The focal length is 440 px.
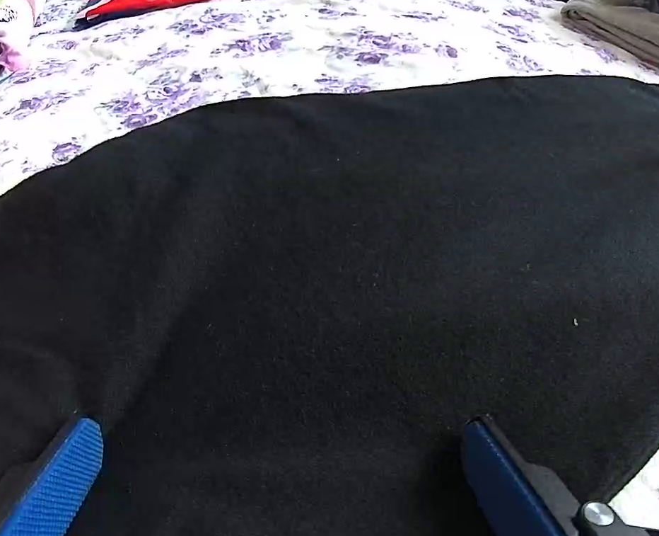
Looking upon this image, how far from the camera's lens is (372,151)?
175 mm

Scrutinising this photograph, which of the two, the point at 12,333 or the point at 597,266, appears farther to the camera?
the point at 597,266

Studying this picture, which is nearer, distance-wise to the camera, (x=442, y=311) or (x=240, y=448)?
(x=240, y=448)

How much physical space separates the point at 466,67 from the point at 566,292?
200 mm

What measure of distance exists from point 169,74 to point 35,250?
0.189 m

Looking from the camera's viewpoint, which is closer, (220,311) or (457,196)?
(220,311)

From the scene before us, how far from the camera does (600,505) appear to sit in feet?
0.210

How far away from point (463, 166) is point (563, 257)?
0.057 m

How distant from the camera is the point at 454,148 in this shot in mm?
180

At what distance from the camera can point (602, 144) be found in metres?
0.194

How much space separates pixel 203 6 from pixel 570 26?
406 mm

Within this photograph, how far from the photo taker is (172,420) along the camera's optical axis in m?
0.101

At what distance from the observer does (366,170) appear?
0.547 ft

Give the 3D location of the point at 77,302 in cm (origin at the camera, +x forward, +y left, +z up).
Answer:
(11.6, 7.6, -1.0)

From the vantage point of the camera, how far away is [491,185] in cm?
16.4

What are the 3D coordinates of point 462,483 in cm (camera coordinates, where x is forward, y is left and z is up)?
(9.4, -3.4, -5.2)

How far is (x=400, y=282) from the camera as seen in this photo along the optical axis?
13.1 centimetres

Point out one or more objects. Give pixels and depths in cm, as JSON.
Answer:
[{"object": "flowered bedspread", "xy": [354, 20], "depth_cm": 32.8}]
